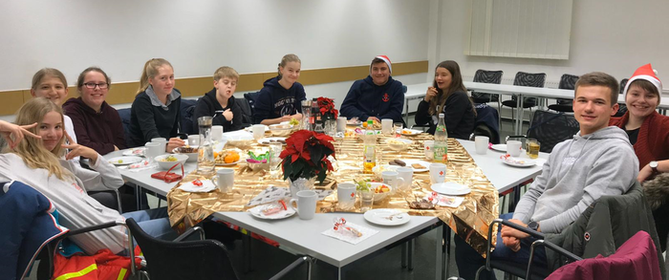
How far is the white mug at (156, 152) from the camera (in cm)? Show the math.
Edge pixels: (144, 151), (165, 151)
True span ~ 12.2 cm
Span in the image = 165 - 144 = 21 px
Focal length ~ 520 px
Depth = focal length * true span / span in the image = 520 * 12.2 / 21 = 302.1 cm
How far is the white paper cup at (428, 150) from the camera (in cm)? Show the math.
Edge pixels: (429, 140), (428, 160)
True span ~ 11.5 cm
Span in the image = sqrt((429 - 428)**2 + (160 - 140)**2) = 20 px
Depth = focal length * true span / span in the image = 520 * 11.5 / 20 = 299.0 cm
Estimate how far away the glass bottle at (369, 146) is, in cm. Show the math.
Edge pixels: (369, 119), (369, 173)
True span ~ 28.6 cm
Span in the image = 173 - 119 = 54 px
Depth = focal length * true span / span in the image = 520 * 28.6 / 54 = 275.4 cm
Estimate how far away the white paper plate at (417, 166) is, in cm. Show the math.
Edge pixels: (400, 160), (429, 167)
True span ~ 16.7 cm
Span in the image = sqrt((429 - 400)**2 + (167 - 160)**2) = 30 px
Depth = focal length * true span / span in the image = 520 * 16.7 / 30 = 289.5 cm
